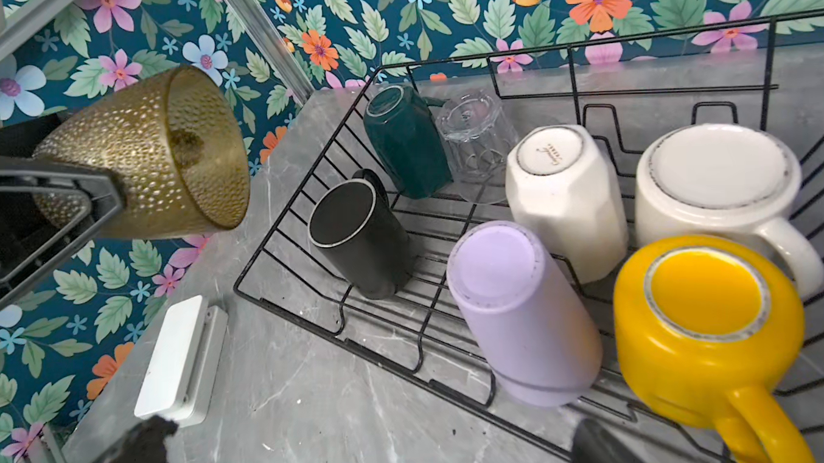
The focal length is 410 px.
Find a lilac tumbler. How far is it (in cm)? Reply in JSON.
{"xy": [524, 313], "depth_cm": 23.3}
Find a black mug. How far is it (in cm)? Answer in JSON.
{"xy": [358, 235], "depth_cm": 37.7}
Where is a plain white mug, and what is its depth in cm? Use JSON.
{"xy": [719, 176], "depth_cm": 26.1}
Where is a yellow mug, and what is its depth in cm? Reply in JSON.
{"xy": [707, 305], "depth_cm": 21.0}
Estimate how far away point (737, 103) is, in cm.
39.9
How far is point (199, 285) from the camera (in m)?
0.666
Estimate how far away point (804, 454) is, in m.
0.182
